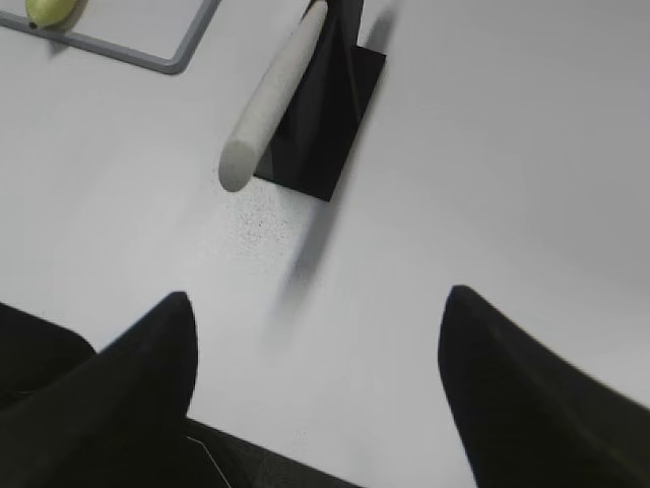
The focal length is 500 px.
The three-part move needed to put the fingertips on the banana is 22.3 centimeters to the left, 5.8 centimeters up and 35.6 centimeters forward.
